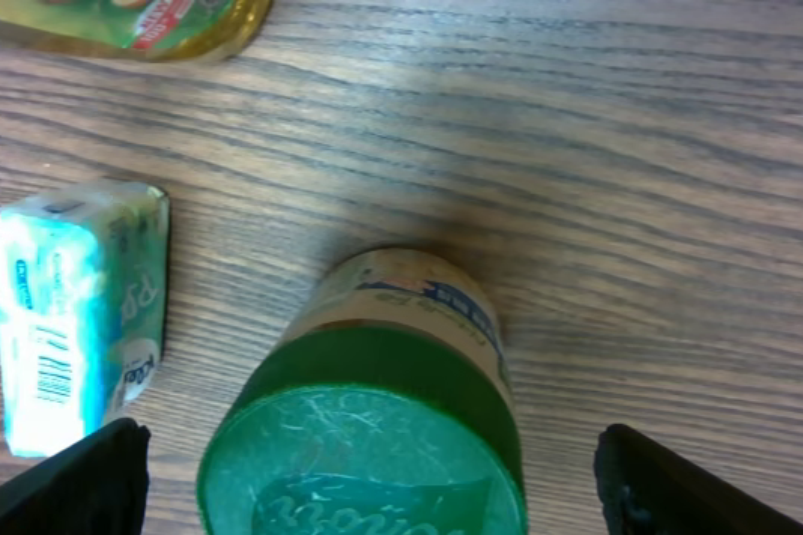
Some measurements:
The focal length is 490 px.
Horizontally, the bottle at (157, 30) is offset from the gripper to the left.
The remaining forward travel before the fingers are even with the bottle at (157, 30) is 5.0 centimetres.
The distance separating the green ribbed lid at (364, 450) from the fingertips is 0.7 centimetres.
